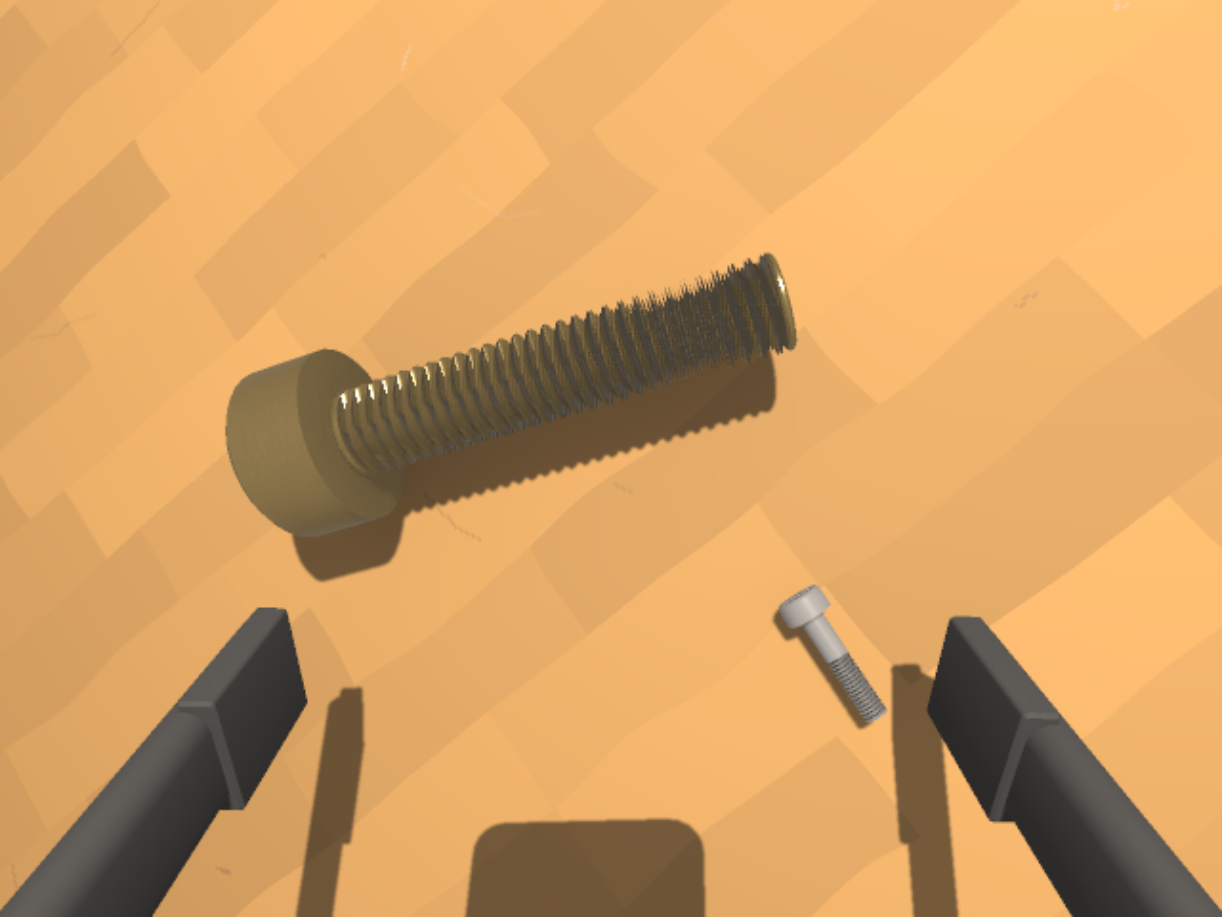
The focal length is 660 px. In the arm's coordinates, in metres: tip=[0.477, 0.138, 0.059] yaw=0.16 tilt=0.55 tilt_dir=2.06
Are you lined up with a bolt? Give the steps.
Bolt: pixel (831, 648)
Going straight down, the gripper lands at: (644, 633)
Error right in the image ≈ 0.038 m
Error up in the image ≈ 0.000 m
Image right, in the arm's axes = (cos(yaw), sin(yaw)) = (cos(0.16), sin(0.16)) = (0.987, 0.159)
Image up, in the arm's axes = (-sin(yaw), cos(yaw)) = (-0.159, 0.987)
Move = error right × image right + error up × image up = 0.038 × (0.987, 0.159) + 0.000 × (-0.159, 0.987) = (0.038, 0.006) m
New position = tip + move = (0.477, 0.138) + (0.038, 0.006) = (0.515, 0.144) m
Distance to move = √(0.038² + 0.006²) = 0.038 m
Lined up (within 0.02 m)? 0.038 ≥ 0.02, so no
